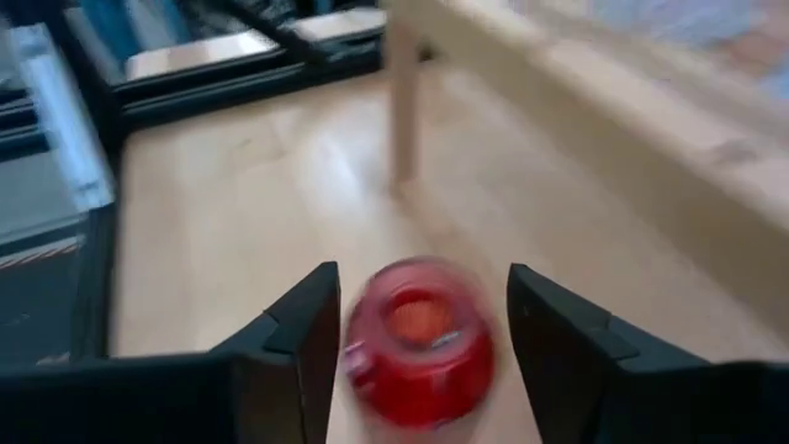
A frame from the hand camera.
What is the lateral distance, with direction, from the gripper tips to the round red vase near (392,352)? left: 0.010 m
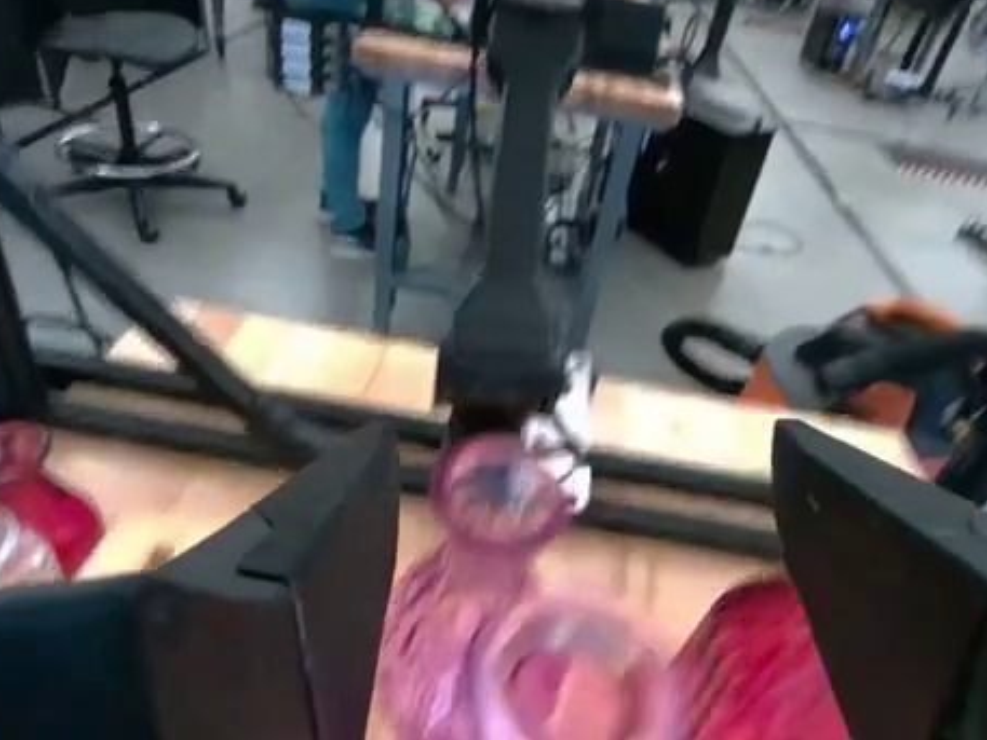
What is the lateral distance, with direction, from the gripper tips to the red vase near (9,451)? left: 0.298 m
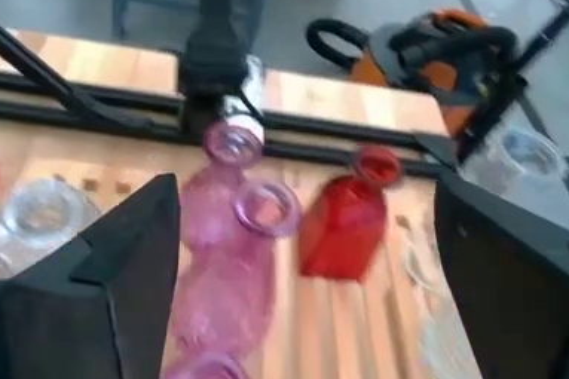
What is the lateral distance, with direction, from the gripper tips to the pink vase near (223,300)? left: 0.032 m
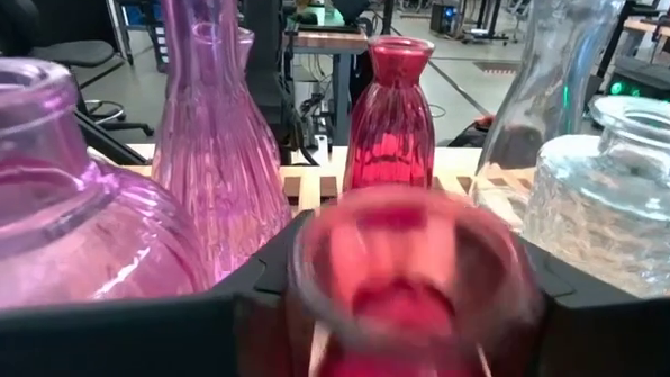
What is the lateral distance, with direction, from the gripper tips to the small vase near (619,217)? right: 0.098 m
